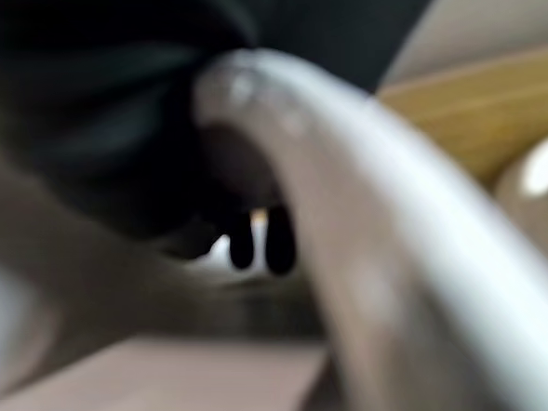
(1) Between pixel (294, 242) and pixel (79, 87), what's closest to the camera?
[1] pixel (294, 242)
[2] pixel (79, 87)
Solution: 2
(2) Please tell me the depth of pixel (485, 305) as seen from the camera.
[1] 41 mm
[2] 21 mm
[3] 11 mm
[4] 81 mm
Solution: 1
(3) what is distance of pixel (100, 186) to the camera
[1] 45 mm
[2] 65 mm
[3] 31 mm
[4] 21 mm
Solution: 2
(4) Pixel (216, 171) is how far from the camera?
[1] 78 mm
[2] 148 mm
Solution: 1
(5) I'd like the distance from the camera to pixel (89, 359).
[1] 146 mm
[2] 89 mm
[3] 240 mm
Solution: 2
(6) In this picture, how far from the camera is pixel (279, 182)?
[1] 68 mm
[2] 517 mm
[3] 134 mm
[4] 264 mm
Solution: 1
